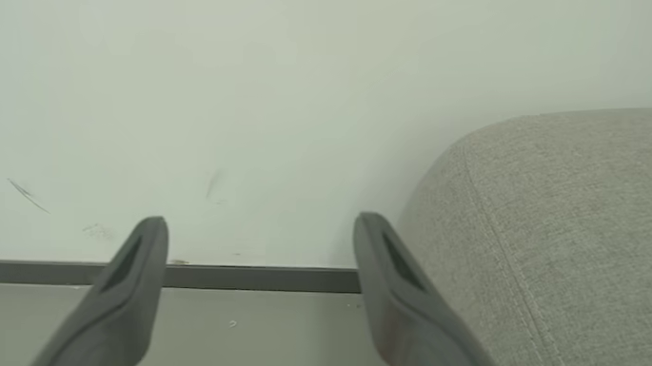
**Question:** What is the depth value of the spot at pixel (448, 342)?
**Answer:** 76 millimeters.

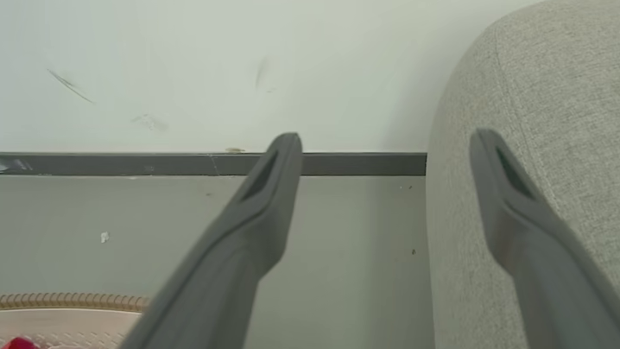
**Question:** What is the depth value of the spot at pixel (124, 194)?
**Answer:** 679 millimeters.

